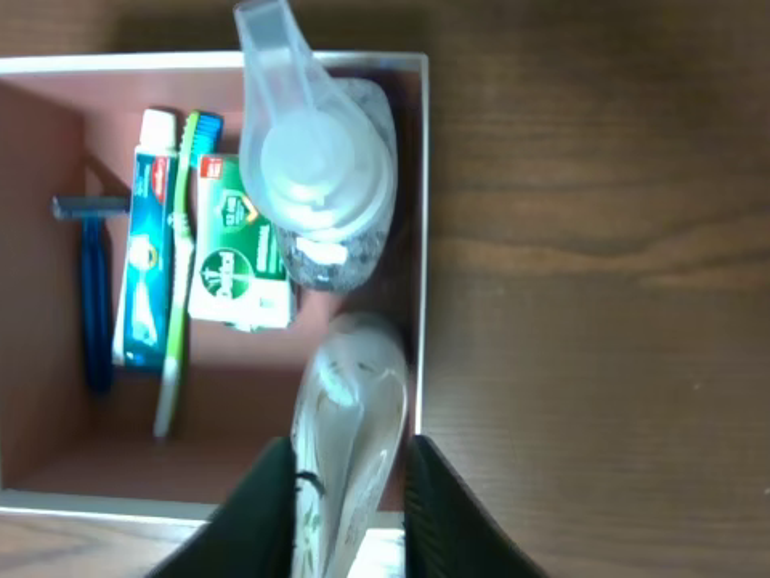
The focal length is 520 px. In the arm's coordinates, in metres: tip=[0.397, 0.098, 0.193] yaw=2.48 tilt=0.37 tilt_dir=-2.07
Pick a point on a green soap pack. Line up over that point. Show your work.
Green soap pack: pixel (243, 291)
Where the gripper would land: (374, 323)
Offset right in the image ≈ -0.067 m
Offset up in the image ≈ 0.020 m
Image right, in the arm's axes = (cos(yaw), sin(yaw)) = (cos(2.48), sin(2.48)) = (-0.789, 0.614)
Image up, in the arm's axes = (-sin(yaw), cos(yaw)) = (-0.614, -0.789)
Move = offset right × image right + offset up × image up = -0.067 × (-0.789, 0.614) + 0.020 × (-0.614, -0.789) = (0.041, -0.057) m
Target = tip + move = (0.397, 0.098) + (0.041, -0.057) = (0.438, 0.041) m
Distance to move = √(0.041² + (-0.057)²) = 0.070 m
Lined up before the move (within 0.02 m)? 0.070 ≥ 0.02, so no
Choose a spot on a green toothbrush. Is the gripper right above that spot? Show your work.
Green toothbrush: pixel (202, 129)
Where the gripper would land: (374, 323)
Offset right in the image ≈ -0.093 m
Offset up in the image ≈ 0.106 m
Image right, in the arm's axes = (cos(yaw), sin(yaw)) = (cos(2.48), sin(2.48)) = (-0.789, 0.614)
Image up, in the arm's axes = (-sin(yaw), cos(yaw)) = (-0.614, -0.789)
Move = offset right × image right + offset up × image up = -0.093 × (-0.789, 0.614) + 0.106 × (-0.614, -0.789) = (0.008, -0.141) m
Target = tip + move = (0.397, 0.098) + (0.008, -0.141) = (0.405, -0.043) m
Distance to move = √(0.008² + (-0.141)²) = 0.141 m
Lined up (within 0.02 m)? 0.141 ≥ 0.02, so no
